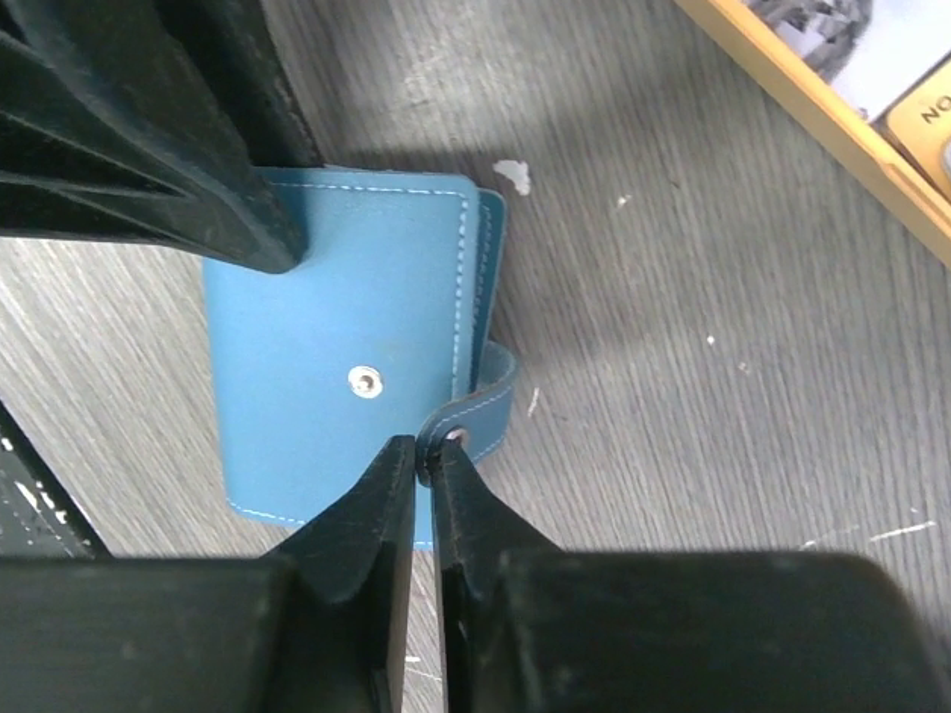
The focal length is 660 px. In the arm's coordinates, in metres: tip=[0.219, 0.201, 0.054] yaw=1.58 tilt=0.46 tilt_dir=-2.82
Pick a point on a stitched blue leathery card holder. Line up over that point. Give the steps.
Stitched blue leathery card holder: at (358, 362)
Spot straight below the gripper: (430, 415)
Error right in the image ≈ -0.019 m
Error up in the image ≈ 0.013 m
Image right, in the arm's axes = (cos(yaw), sin(yaw)) = (cos(1.58), sin(1.58)) = (-0.009, 1.000)
Image up, in the arm's axes = (-sin(yaw), cos(yaw)) = (-1.000, -0.009)
Move = error right × image right + error up × image up = -0.019 × (-0.009, 1.000) + 0.013 × (-1.000, -0.009) = (-0.013, -0.019) m
Goal = tip + move = (0.219, 0.201) + (-0.013, -0.019) = (0.206, 0.182) m
Distance to move = √((-0.013)² + (-0.019)²) = 0.023 m
Lined up before moving (within 0.02 m)? 0.023 ≥ 0.02, so no
